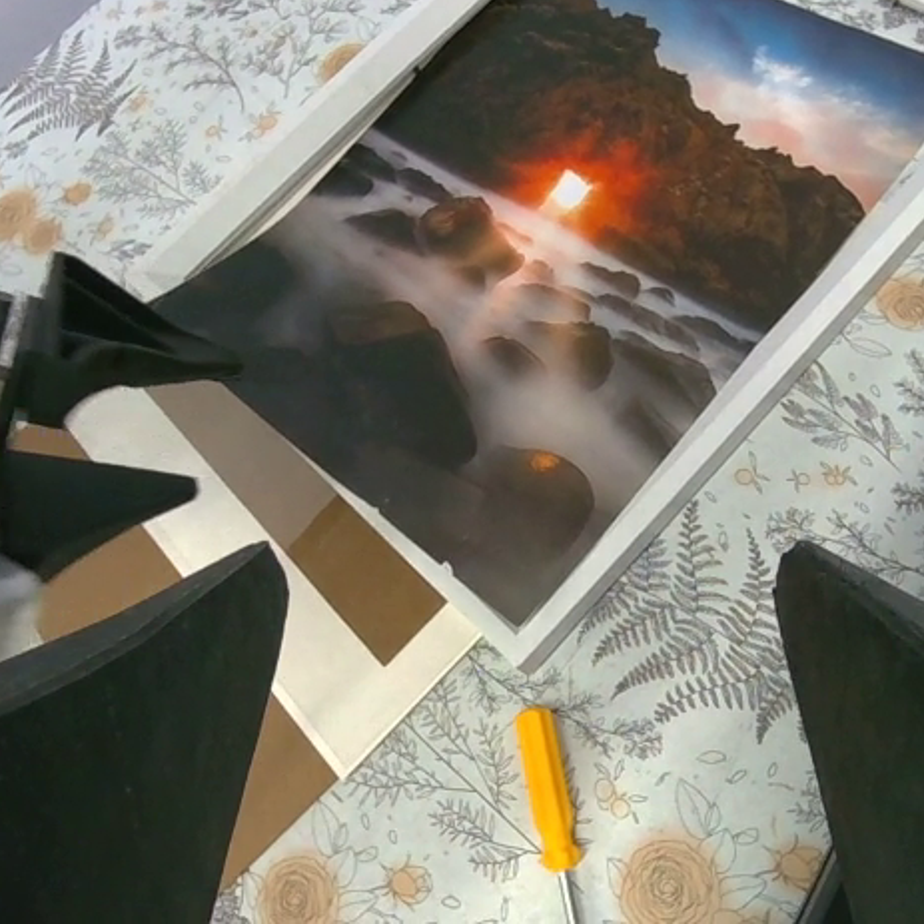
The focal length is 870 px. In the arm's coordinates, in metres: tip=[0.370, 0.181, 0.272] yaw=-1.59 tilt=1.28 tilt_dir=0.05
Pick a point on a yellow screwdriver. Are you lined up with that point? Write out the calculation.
Yellow screwdriver: at (539, 743)
Spot straight below the gripper: (670, 718)
Offset right in the image ~ -0.057 m
Offset up in the image ~ -0.010 m
Image right, in the arm's axes = (cos(yaw), sin(yaw)) = (cos(-1.59), sin(-1.59)) = (-0.019, -1.000)
Image up, in the arm's axes = (-sin(yaw), cos(yaw)) = (1.000, -0.019)
Move = offset right * image right + offset up * image up = -0.057 * (-0.019, -1.000) + (-0.010) * (1.000, -0.019) = (-0.009, 0.057) m
Target = tip + move = (0.370, 0.181) + (-0.009, 0.057) = (0.361, 0.238) m
Length of the move = sqrt((-0.009)**2 + 0.057**2) = 0.058 m
Lined up (within 0.02 m)? 0.058 >= 0.02, so no
